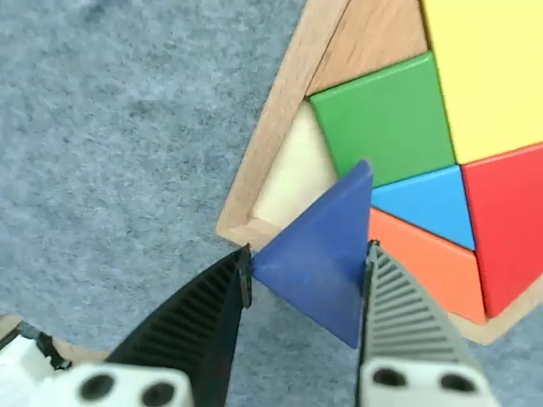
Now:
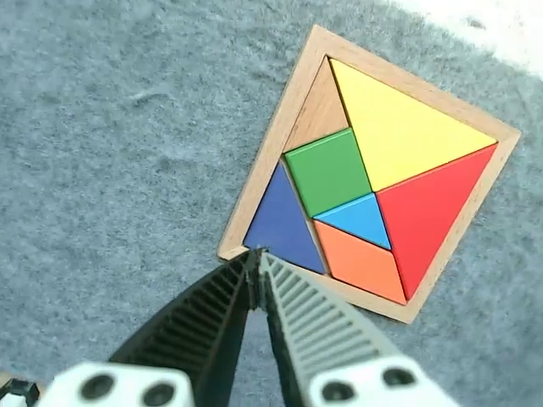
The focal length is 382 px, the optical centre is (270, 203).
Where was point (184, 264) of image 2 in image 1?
[178, 234]
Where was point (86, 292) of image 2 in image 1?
[70, 253]
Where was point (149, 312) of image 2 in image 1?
[144, 283]
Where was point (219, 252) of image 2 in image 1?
[217, 228]
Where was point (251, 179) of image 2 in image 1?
[258, 134]
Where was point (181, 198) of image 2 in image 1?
[166, 153]
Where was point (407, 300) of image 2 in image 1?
[488, 318]
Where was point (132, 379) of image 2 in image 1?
on the gripper
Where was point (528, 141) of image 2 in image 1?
out of view
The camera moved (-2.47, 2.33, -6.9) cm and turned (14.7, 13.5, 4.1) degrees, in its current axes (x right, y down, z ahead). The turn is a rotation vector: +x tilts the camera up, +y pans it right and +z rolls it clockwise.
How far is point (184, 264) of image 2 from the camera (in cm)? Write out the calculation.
In image 1: (178, 234)
Lens distortion: small
Without the rotation = (178, 234) rotated by (-14.7, -13.5, -4.1) degrees = (72, 357)
Parallax in x = 72 - 184 = -112 px
Pixels from centre = 72 - 270 = -198 px
Depth = (focal length * move right - pixels from centre * move ahead) / parallax = (382 * (-2.47) - (-198) * (-6.9)) / (-112) = (-943.54 - 1366.2) / (-112) = -2309.74 / (-112) = 20.6 cm
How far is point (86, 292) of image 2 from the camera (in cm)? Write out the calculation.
In image 1: (70, 253)
Lens distortion: small
Without the rotation = (70, 253) rotated by (-14.7, -13.5, -4.1) degrees = (-80, 402)
Parallax in x = -80 - 86 = -166 px
Pixels from centre = -80 - 270 = -350 px
Depth = (focal length * move right - pixels from centre * move ahead) / parallax = (382 * (-2.47) - (-350) * (-6.9)) / (-166) = (-943.54 - 2415) / (-166) = -3358.54 / (-166) = 20.2 cm
